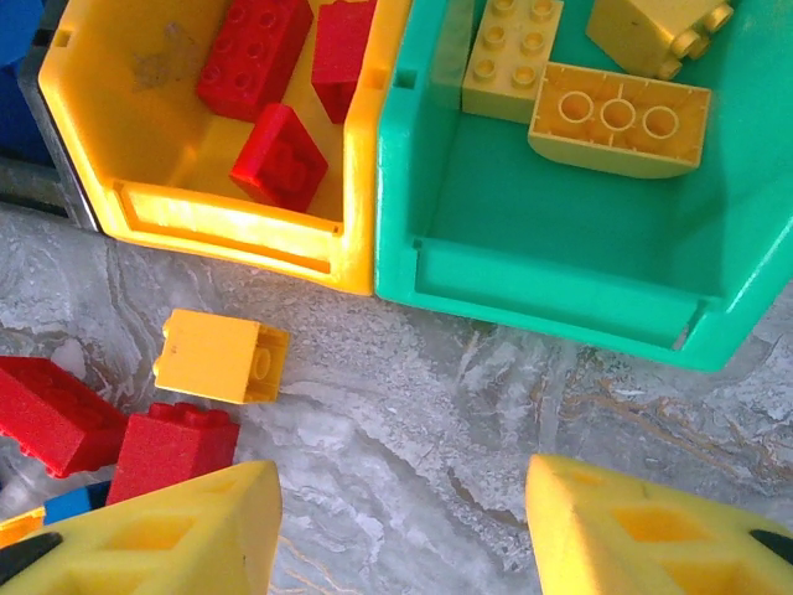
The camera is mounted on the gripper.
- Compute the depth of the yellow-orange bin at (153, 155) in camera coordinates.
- It's 21.1 centimetres away.
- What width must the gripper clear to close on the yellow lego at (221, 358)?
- That'd be about 3.2 centimetres.
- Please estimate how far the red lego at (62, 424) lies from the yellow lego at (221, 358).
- I get 7.1 centimetres.
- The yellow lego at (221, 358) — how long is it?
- Estimated 4.8 centimetres.
